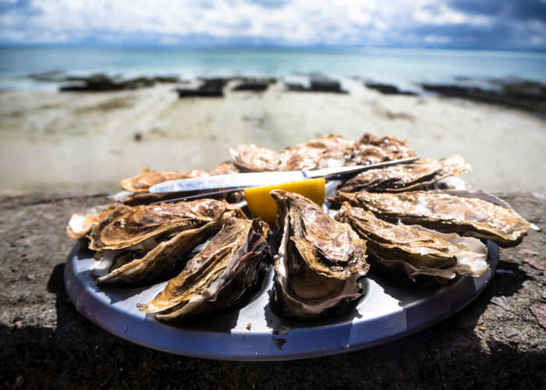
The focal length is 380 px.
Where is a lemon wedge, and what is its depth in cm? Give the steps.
Position in the image: (269, 204)
Endpoints: (248, 205), (324, 186)
Span in the image = sqrt((324 - 248)^2 + (205 - 186)^2) = 78 px
Real span ≈ 5.2 cm
Depth = focal length * real span / span in the image = 380 * 5.2 / 78 = 25.3 cm
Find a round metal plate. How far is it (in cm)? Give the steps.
Position in the image: (267, 326)
Endpoints: (86, 317), (483, 288)
Span in the image = sqrt((483 - 86)^2 + (317 - 288)^2) = 398 px
Real span ≈ 19.7 cm
Depth = focal length * real span / span in the image = 380 * 19.7 / 398 = 18.8 cm
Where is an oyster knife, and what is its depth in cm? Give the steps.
Position in the image: (264, 178)
Endpoints: (149, 189), (416, 159)
Span in the image = sqrt((416 - 149)^2 + (189 - 159)^2) = 269 px
Real span ≈ 18.8 cm
Depth = focal length * real span / span in the image = 380 * 18.8 / 269 = 26.6 cm
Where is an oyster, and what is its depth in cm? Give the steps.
Position in the image: (445, 213)
Endpoints: (338, 196), (528, 228)
Span in the image = sqrt((528 - 338)^2 + (228 - 196)^2) = 193 px
Real span ≈ 12.4 cm
Depth = focal length * real span / span in the image = 380 * 12.4 / 193 = 24.4 cm
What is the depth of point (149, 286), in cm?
21.5
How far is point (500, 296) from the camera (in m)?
0.240
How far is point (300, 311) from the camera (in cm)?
18.2
